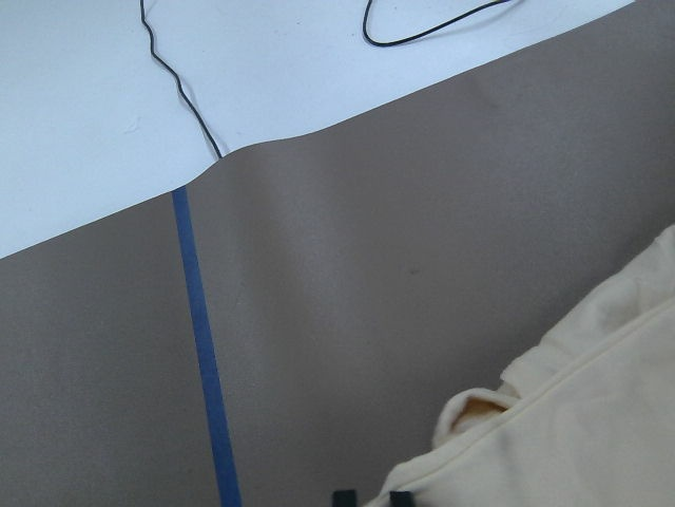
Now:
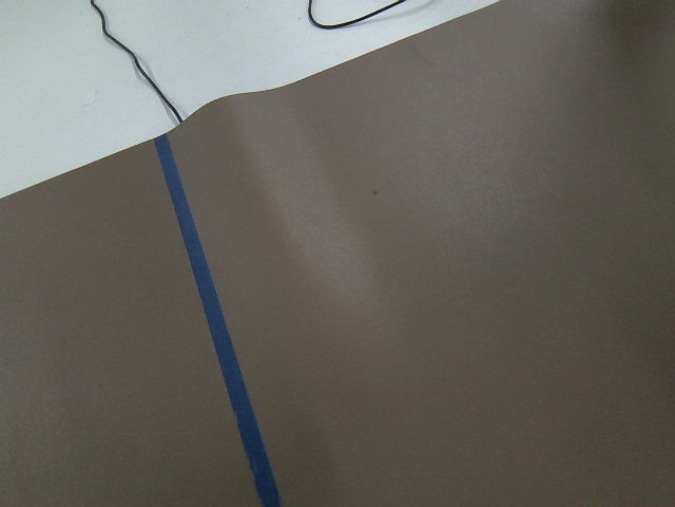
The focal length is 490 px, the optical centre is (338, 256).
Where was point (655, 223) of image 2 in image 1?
out of view
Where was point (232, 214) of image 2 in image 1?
[252, 286]
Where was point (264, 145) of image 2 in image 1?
[293, 201]
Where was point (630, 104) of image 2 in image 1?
out of view
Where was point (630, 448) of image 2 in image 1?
out of view
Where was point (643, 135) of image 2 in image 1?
out of view
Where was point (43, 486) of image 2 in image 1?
out of view
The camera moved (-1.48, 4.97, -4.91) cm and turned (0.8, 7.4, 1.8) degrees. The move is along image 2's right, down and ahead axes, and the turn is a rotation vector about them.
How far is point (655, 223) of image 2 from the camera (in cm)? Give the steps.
Same point in image 1: out of view, so can't triangulate
Depth by eye ≈ 28.0 cm
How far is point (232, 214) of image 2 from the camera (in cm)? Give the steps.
Same point in image 1: (252, 286)
Lens distortion: small
Corrected for the turn = (252, 286) rotated by (-0.8, -7.4, -1.8) degrees = (186, 298)
Parallax in y = 298 − 214 = 84 px
Pixels from centre = 298 − 256 = 42 px
Depth = (focal length × move down − pixels from centre × move ahead) ÷ parallax = (490 × 4.97 − 42 × (-4.91)) ÷ 84 = (2435.3 − (-206.22)) ÷ 84 = 2641.52 ÷ 84 = 31.4 cm
